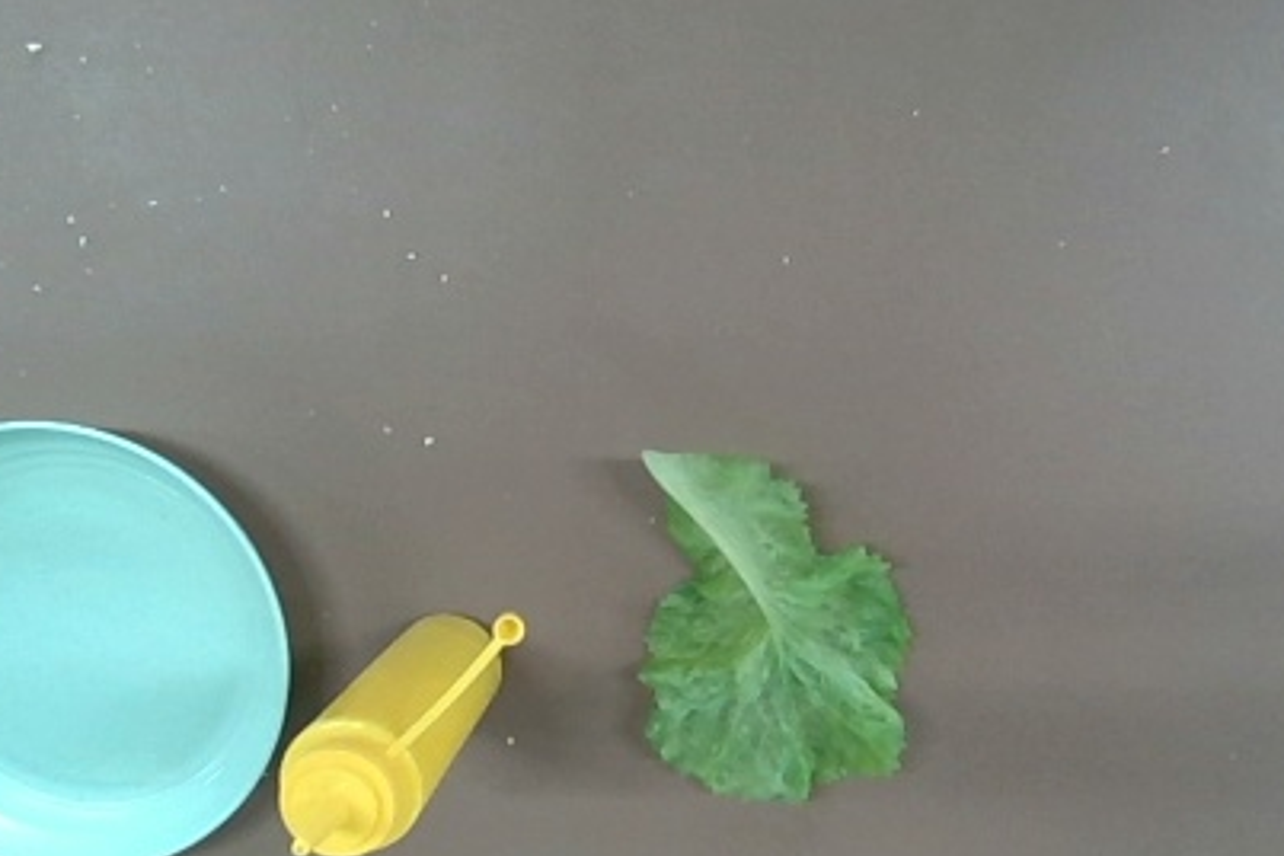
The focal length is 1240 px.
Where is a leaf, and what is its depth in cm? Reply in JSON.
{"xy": [777, 646], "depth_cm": 52.2}
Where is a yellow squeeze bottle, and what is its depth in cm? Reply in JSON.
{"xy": [359, 774], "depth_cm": 39.2}
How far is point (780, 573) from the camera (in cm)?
51.4
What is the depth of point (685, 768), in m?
0.539
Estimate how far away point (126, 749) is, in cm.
54.5
